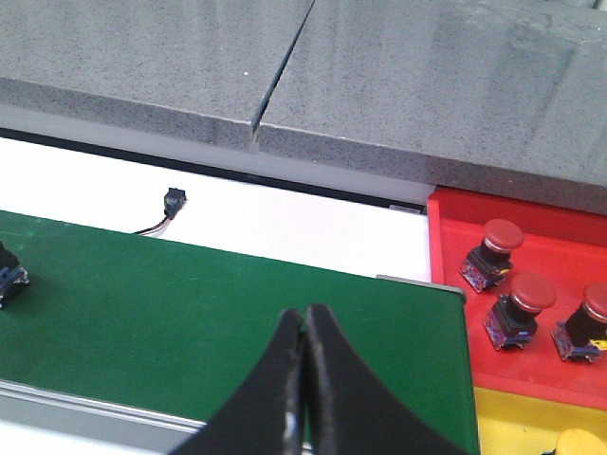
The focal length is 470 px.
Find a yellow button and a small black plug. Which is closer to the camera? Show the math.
Yellow button: pixel (576, 441), depth ≈ 31.6 cm
Small black plug: pixel (175, 196), depth ≈ 54.7 cm
Depths: 31.6 < 54.7
Answer: yellow button
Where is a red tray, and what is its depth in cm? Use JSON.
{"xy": [563, 248], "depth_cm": 55.6}
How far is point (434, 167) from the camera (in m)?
0.520
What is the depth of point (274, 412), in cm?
7.0
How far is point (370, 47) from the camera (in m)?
0.701
